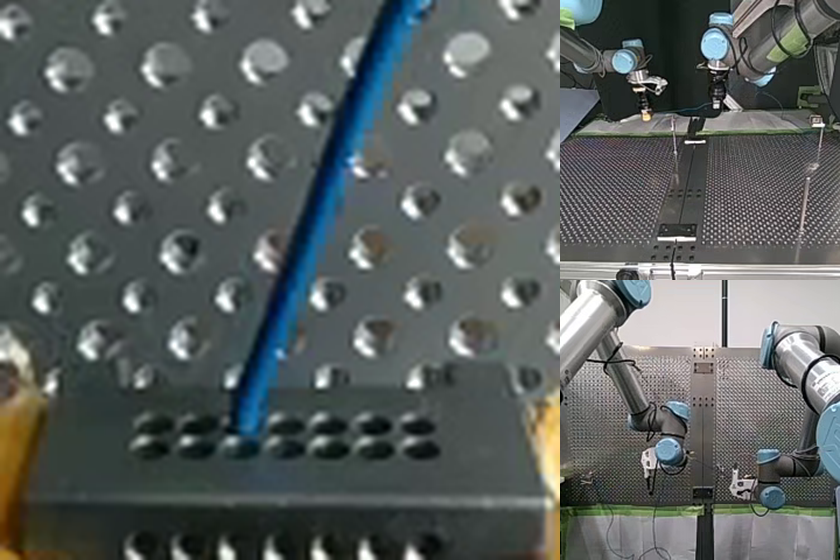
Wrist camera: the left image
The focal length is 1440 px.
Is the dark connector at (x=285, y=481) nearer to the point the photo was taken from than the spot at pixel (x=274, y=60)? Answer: Yep
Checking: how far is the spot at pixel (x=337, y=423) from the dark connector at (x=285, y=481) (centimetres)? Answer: 0.9 centimetres
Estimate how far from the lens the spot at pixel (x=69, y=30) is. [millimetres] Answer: 287 millimetres
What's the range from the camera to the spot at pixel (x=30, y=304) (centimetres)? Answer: 31.0 centimetres
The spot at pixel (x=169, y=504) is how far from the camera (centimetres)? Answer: 11.3 centimetres
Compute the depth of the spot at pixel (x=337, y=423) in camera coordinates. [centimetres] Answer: 12.2 centimetres
